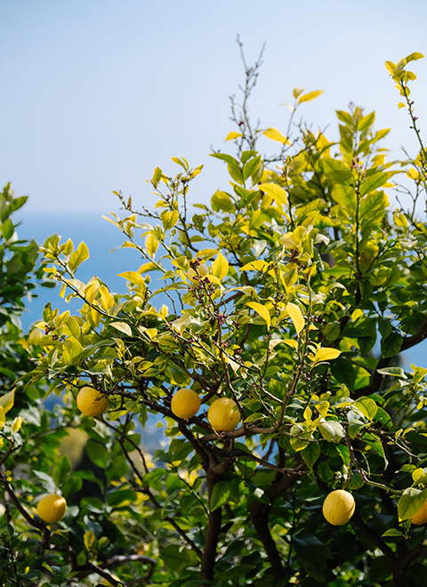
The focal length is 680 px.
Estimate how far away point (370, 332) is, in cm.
163.5
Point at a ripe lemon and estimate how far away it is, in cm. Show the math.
Position in the image: (338, 507)
Edge pixels: (333, 525), (343, 491)
Span in the image = √((343 - 333)² + (525 - 491)²) = 35 px
Physical span ≈ 6.6 cm
Distance from the camera = focal length · physical span / span in the image = 680 · 6.6 / 35 = 128.2 cm
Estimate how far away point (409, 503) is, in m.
1.191
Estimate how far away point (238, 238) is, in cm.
170.6
